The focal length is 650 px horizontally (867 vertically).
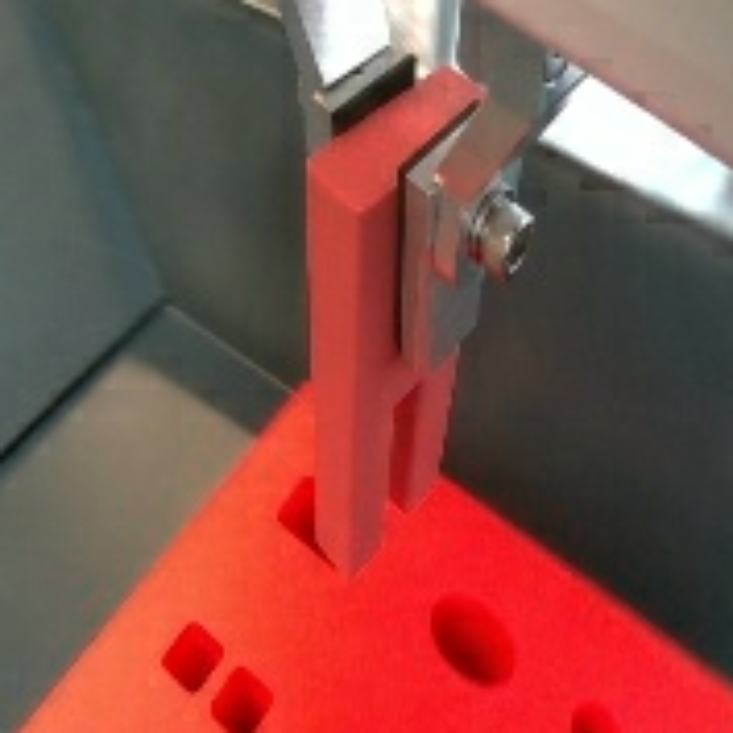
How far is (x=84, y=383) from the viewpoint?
15.23 inches

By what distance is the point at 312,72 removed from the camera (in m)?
0.129

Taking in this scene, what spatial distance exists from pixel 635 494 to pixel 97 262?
0.324 metres

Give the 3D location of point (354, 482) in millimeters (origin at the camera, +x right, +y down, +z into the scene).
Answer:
(-3, 22, 160)

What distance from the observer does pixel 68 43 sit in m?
0.404

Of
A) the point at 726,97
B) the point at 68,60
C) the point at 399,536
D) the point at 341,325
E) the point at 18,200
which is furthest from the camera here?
the point at 68,60

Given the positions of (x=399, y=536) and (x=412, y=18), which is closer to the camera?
(x=399, y=536)

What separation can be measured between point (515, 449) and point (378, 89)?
0.226 meters

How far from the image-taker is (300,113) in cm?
33.7

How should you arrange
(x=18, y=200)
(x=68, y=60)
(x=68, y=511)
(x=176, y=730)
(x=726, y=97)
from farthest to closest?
1. (x=68, y=60)
2. (x=18, y=200)
3. (x=68, y=511)
4. (x=176, y=730)
5. (x=726, y=97)

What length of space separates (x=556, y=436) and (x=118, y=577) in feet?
0.739

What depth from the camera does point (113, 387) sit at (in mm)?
386

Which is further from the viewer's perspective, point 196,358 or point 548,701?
point 196,358

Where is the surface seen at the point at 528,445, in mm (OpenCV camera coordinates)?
(82, 30, 328)

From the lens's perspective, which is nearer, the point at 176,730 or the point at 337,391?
the point at 337,391

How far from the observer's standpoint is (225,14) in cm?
34.4

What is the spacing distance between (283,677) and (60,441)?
0.191 m

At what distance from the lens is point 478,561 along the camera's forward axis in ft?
0.923

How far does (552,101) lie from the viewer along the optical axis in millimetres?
104

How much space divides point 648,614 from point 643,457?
67 mm

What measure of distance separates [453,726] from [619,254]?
0.165 meters

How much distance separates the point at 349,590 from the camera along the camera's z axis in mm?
269

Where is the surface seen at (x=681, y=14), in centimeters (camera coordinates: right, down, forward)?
(3.3, -2.7, 6.9)
